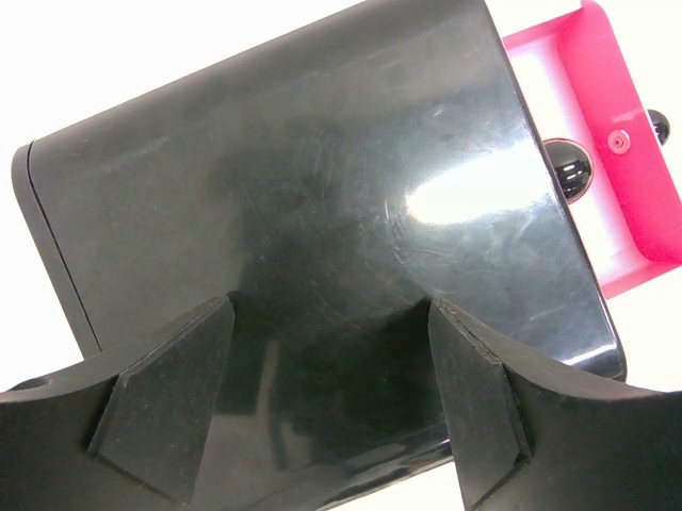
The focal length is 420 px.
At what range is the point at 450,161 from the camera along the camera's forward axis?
6.09 inches

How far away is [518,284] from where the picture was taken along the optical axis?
15.6cm

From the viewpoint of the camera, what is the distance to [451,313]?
0.414 feet

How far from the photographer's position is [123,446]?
7.7 cm

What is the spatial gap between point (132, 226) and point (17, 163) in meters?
0.054

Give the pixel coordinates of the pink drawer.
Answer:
(629,161)

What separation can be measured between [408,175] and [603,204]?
22.1cm

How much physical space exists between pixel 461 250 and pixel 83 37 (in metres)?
0.355

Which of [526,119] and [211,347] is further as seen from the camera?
[526,119]

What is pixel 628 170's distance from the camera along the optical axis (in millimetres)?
273

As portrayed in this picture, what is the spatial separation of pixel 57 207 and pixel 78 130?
32 mm

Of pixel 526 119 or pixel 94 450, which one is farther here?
pixel 526 119

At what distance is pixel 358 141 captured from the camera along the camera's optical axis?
155 millimetres

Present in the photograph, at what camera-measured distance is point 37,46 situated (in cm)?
33.4

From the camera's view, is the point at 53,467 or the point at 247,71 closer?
the point at 53,467

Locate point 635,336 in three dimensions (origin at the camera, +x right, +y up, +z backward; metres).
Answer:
(0.232, -0.065, -0.330)

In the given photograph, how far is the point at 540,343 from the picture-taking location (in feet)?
0.514

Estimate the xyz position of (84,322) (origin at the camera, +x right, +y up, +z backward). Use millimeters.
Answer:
(-98, -25, -156)
